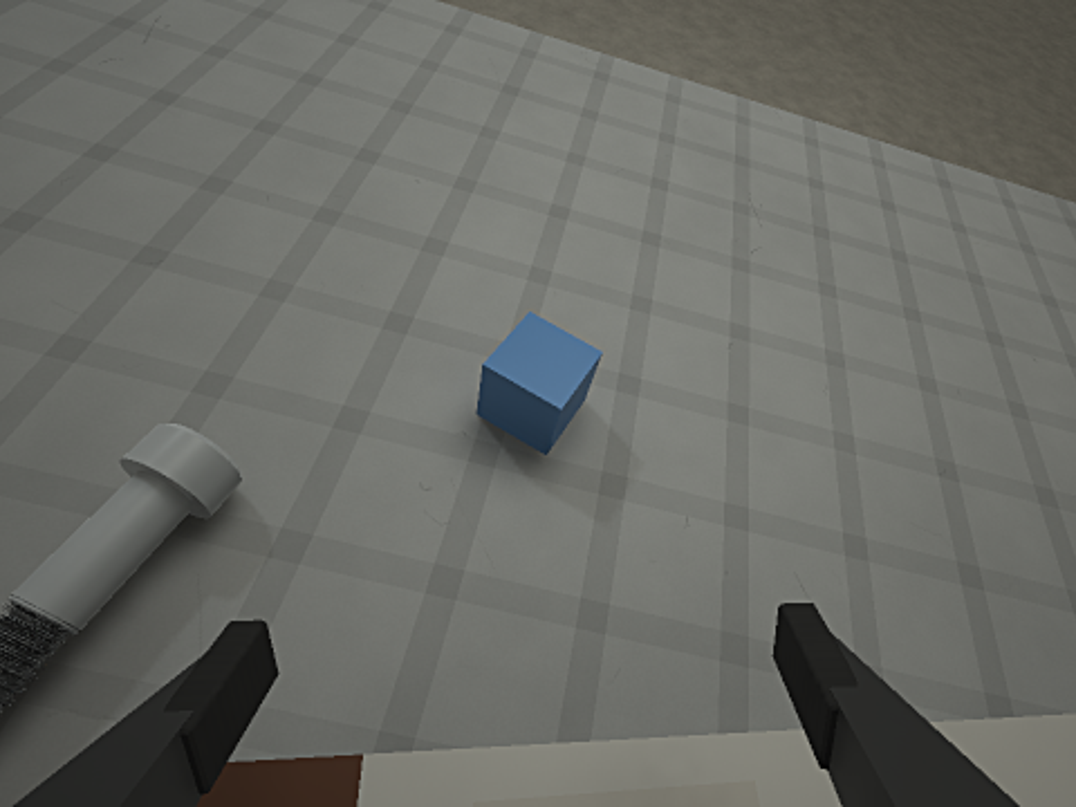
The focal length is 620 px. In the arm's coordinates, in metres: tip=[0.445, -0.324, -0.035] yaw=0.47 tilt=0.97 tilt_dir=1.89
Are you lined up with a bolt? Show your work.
Bolt: pixel (52, 606)
Going straight down, the gripper lands at: (499, 691)
Gap right in the image ≈ -0.099 m
Gap up in the image ≈ 0.013 m
Image right, in the arm's axes = (cos(yaw), sin(yaw)) = (cos(0.47), sin(0.47)) = (0.892, 0.453)
Image up, in the arm's axes = (-sin(yaw), cos(yaw)) = (-0.453, 0.892)
Move = gap right × image right + gap up × image up = -0.099 × (0.892, 0.453) + 0.013 × (-0.453, 0.892) = (-0.094, -0.033) m
New position = tip + move = (0.445, -0.324) + (-0.094, -0.033) = (0.351, -0.357) m
Distance to move = √((-0.094)² + (-0.033)²) = 0.100 m
Lined up (within 0.02 m)? 0.100 ≥ 0.02, so no
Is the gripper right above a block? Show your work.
Block: pixel (536, 382)
Going straight down, the gripper lands at: (499, 691)
Gap right in the image ≈ 0.004 m
Gap up in the image ≈ 0.081 m
Image right, in the arm's axes = (cos(yaw), sin(yaw)) = (cos(0.47), sin(0.47)) = (0.892, 0.453)
Image up, in the arm's axes = (-sin(yaw), cos(yaw)) = (-0.453, 0.892)
Move = gap right × image right + gap up × image up = 0.004 × (0.892, 0.453) + 0.081 × (-0.453, 0.892) = (-0.033, 0.074) m
New position = tip + move = (0.445, -0.324) + (-0.033, 0.074) = (0.412, -0.250) m
Distance to move = √((-0.033)² + 0.074²) = 0.081 m
Lined up (within 0.02 m)? 0.081 ≥ 0.02, so no
